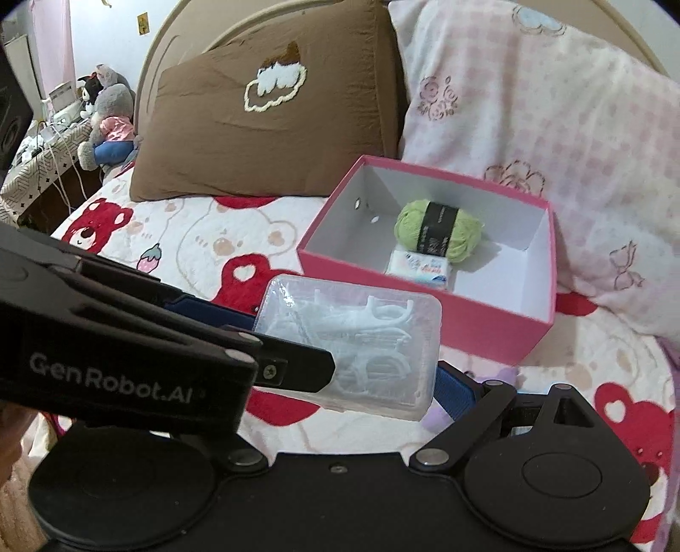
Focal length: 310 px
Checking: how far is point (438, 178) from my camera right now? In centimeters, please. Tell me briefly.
Roughly 40.9 cm.
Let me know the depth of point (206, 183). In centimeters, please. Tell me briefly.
Estimated at 57.4 cm.
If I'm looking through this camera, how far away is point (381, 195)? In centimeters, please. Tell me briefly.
Maybe 48.1 cm.
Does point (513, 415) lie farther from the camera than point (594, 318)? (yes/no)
no
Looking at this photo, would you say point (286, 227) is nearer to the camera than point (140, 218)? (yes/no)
yes
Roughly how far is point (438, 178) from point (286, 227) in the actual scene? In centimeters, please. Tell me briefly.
Looks like 25.7 cm.
